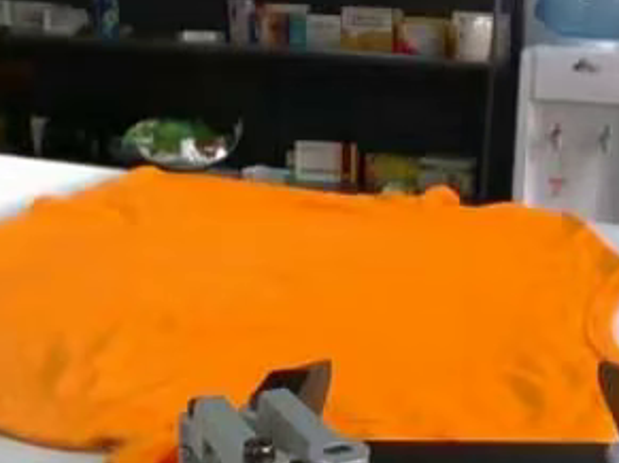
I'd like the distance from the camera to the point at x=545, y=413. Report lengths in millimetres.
The camera is 360 millimetres from the point at x=545, y=413.

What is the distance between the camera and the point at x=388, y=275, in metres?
About 0.542 metres.

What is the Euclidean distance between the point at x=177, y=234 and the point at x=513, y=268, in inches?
Around 11.6 inches.

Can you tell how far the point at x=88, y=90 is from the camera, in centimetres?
Its depth is about 246.2 centimetres.

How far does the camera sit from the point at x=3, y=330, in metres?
It's 0.483 metres away.

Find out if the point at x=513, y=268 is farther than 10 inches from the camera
Yes.

